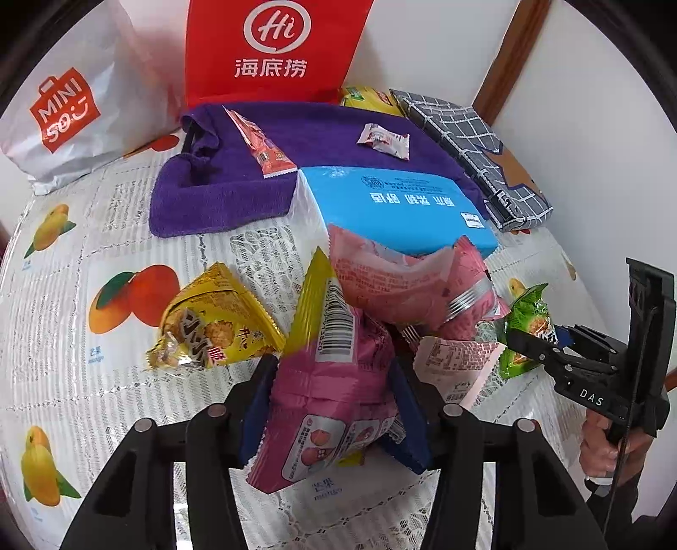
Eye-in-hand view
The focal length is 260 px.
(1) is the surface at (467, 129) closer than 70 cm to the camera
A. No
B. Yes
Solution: B
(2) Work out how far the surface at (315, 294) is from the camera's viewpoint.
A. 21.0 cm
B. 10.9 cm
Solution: B
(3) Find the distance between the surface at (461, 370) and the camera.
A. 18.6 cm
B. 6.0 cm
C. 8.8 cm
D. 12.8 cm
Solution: D
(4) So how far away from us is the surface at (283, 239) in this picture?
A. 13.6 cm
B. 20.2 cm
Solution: B
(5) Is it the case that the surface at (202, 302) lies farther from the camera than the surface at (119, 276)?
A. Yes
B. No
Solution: B
